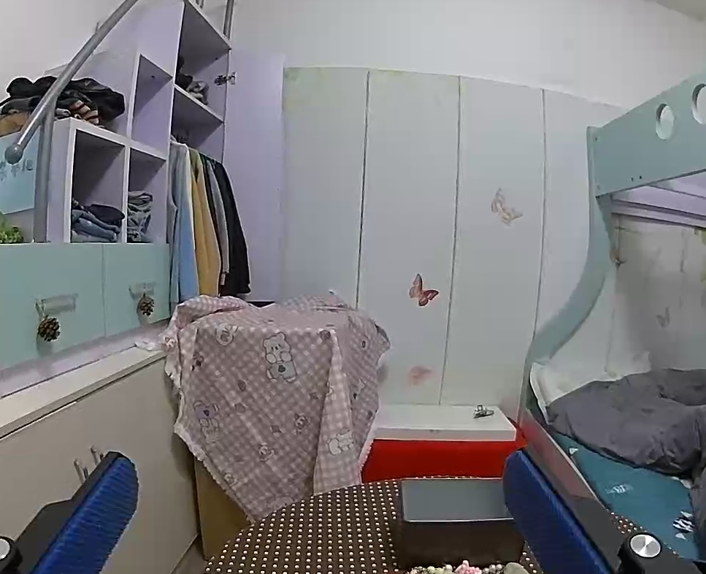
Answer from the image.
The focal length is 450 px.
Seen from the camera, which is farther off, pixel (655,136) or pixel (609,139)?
Pixel (609,139).
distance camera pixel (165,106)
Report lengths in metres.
1.30 m.
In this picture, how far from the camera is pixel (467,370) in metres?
1.89 m.
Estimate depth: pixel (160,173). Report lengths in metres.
1.32 m.
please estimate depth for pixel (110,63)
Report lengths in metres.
1.05 m.
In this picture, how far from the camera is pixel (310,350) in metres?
1.18 m.
